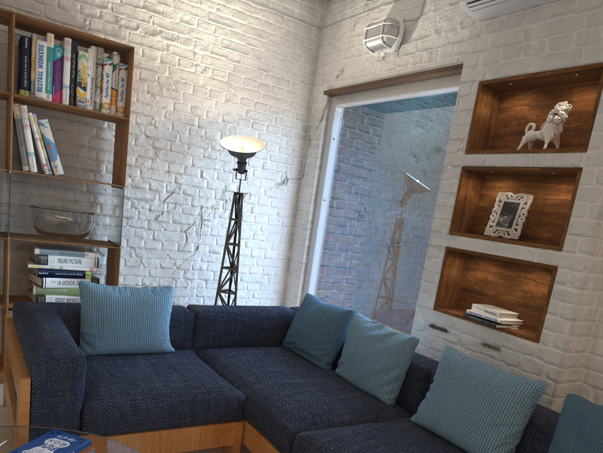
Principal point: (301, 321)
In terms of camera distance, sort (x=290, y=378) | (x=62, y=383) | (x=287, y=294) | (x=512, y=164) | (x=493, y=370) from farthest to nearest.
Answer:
1. (x=287, y=294)
2. (x=290, y=378)
3. (x=512, y=164)
4. (x=493, y=370)
5. (x=62, y=383)

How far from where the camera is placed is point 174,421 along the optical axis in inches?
96.2

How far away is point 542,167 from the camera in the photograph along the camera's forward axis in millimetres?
2435

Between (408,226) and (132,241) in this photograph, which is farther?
(132,241)

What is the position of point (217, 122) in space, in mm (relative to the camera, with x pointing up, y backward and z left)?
(1559, -4010, 655)

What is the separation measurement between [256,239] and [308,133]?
1.01m

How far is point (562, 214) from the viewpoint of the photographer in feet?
8.30

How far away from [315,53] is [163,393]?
3269 millimetres

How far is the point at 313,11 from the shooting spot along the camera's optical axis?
165 inches

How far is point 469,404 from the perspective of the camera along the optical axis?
2241mm

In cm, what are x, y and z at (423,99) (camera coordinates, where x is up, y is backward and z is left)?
(149, -344, -82)

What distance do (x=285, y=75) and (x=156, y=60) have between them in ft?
3.49

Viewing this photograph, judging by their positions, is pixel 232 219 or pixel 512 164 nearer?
pixel 512 164

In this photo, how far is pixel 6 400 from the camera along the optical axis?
8.95 feet

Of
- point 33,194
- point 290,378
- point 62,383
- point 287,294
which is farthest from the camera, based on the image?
point 287,294

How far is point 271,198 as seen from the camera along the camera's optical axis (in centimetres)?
443

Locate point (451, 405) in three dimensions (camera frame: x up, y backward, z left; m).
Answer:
(-0.37, -2.31, -0.68)

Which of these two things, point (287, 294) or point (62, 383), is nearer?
point (62, 383)

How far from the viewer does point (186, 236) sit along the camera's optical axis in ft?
13.5

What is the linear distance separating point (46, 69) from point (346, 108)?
218cm

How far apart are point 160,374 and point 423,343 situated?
59.9 inches

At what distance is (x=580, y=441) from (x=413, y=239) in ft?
6.37

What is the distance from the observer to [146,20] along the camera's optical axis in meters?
3.57
